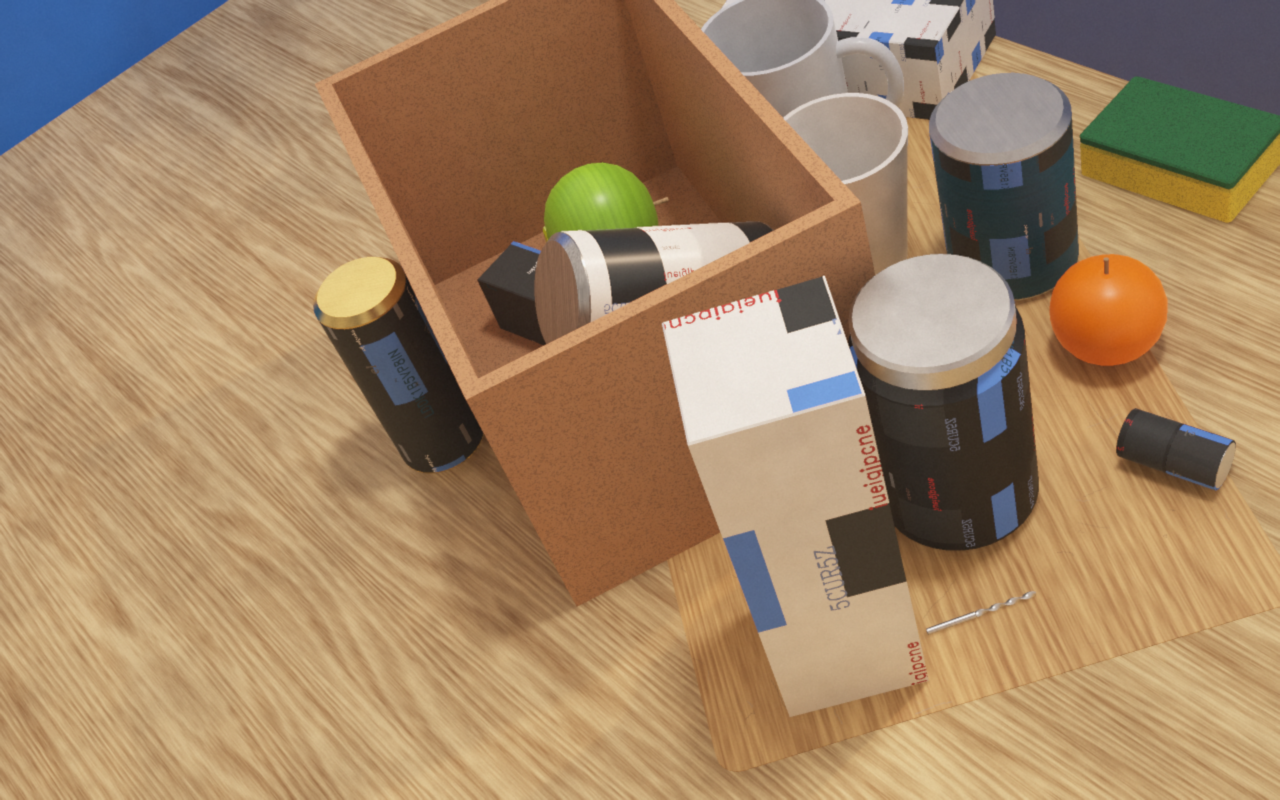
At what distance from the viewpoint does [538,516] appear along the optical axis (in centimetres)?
70.6

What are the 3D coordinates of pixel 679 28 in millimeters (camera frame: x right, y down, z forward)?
(22, -202, 785)

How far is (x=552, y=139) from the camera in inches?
36.37

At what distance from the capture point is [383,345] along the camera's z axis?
2.522 feet

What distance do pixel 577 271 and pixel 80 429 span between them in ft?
1.452

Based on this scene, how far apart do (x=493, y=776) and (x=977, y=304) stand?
1.067 ft

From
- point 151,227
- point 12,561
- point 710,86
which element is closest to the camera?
point 710,86

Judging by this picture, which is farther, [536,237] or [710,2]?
[710,2]

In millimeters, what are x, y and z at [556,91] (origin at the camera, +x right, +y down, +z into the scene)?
(-52, -193, 902)

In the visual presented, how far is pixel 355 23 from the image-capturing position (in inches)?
48.01

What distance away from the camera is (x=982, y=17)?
953 millimetres

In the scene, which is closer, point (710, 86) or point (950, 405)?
point (950, 405)

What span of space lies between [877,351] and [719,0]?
544mm

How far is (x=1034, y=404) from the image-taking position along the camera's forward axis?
2.527ft

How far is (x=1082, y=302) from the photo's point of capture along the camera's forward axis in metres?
0.742

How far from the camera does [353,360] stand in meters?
0.779

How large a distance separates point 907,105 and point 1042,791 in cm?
47.9
